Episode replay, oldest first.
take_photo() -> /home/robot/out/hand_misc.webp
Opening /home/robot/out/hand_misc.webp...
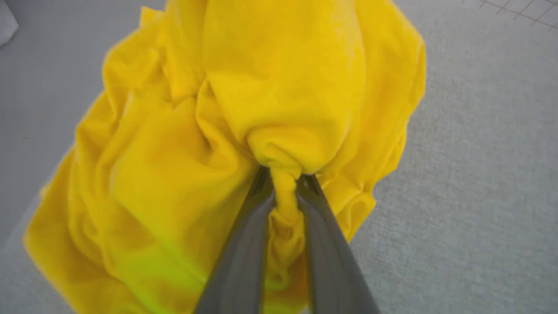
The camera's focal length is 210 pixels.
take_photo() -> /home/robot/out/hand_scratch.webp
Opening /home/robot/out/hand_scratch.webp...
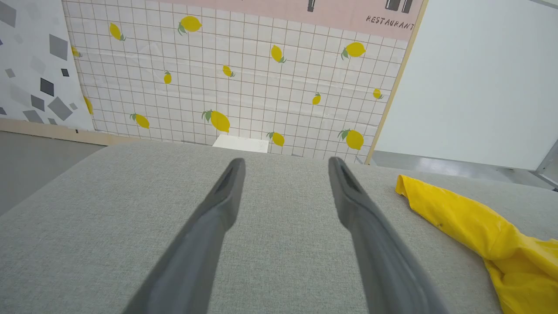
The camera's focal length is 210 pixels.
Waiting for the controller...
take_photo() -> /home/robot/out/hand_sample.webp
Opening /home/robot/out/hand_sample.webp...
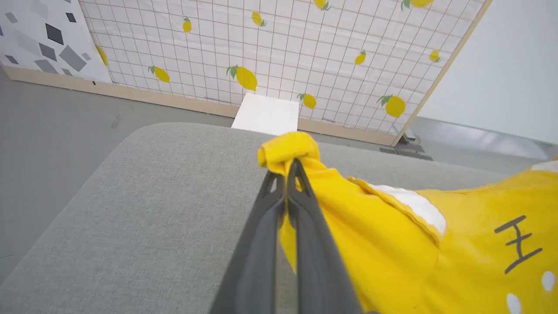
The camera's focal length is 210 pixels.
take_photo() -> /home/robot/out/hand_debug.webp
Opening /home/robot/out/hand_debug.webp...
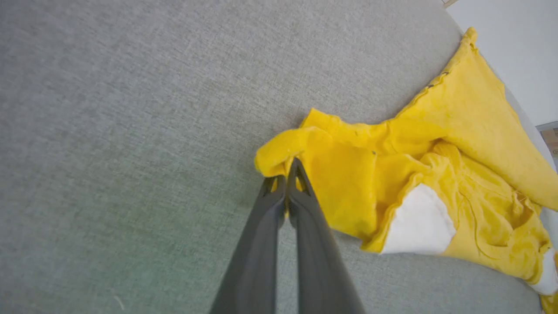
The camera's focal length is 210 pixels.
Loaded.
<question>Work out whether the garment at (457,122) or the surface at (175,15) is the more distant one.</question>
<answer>the garment at (457,122)</answer>
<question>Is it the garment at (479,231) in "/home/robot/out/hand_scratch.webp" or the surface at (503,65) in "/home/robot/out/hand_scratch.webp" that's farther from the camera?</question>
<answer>the surface at (503,65) in "/home/robot/out/hand_scratch.webp"</answer>
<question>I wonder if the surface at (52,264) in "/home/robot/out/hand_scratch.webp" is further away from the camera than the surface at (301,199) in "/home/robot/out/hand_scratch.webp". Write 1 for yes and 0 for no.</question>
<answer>0</answer>
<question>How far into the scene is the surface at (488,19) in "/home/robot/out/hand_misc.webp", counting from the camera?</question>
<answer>0.161 m</answer>
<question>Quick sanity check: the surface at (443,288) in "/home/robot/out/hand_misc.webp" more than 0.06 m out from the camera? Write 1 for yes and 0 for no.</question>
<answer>1</answer>
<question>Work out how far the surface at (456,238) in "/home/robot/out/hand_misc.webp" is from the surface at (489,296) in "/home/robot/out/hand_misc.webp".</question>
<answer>0.033 m</answer>
